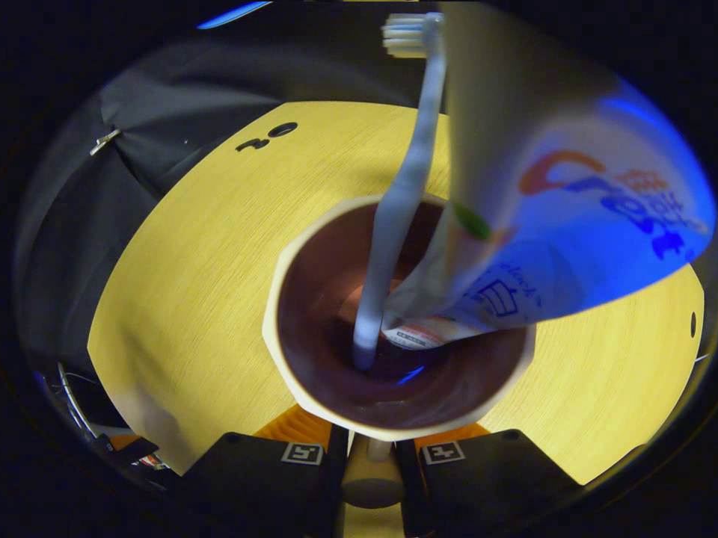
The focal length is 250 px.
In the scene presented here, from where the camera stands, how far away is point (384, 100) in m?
0.321

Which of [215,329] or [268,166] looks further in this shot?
[268,166]

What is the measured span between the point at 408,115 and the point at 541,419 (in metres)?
0.473

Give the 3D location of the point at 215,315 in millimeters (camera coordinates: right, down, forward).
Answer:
(-145, 52, 206)

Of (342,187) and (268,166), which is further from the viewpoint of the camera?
(268,166)

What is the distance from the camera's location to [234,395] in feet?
0.551

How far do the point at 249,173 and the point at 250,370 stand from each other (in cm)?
29.2

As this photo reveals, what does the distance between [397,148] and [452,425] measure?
0.317m

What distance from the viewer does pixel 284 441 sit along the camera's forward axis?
0.067 metres

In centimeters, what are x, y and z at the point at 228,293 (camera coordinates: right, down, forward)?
(-13.1, 2.7, 21.5)

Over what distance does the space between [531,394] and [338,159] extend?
1.149 ft

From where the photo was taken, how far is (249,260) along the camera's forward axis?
0.228m

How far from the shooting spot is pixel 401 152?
0.265 m

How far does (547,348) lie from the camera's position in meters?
0.144

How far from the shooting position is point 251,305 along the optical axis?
205mm

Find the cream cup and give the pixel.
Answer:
[307,388]

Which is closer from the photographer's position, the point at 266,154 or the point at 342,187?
the point at 342,187

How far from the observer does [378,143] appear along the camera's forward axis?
0.281m

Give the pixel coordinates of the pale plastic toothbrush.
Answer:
(404,179)

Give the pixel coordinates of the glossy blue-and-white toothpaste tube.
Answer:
(561, 246)
